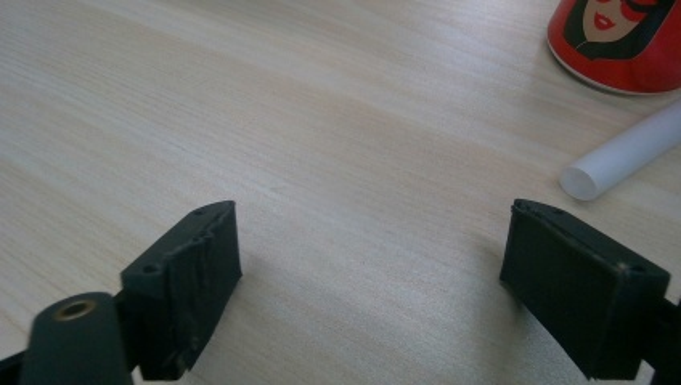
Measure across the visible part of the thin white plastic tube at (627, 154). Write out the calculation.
True span ≈ 1.2 cm
Opposite edges: (616, 137), (637, 169)
Span in pixels = sqrt((637 - 616)^2 + (169 - 137)^2) = 38 px
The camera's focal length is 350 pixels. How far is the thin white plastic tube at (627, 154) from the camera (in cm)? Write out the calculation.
Distance = focal length * true span / span in pixels = 350 * 1.2 / 38 = 11.1 cm
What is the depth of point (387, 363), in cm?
9.3
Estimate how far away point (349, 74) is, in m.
0.144
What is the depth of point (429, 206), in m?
0.114
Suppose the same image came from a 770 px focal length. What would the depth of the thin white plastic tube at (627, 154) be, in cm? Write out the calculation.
Distance = focal length * true span / span in pixels = 770 * 1.2 / 38 = 24.3 cm
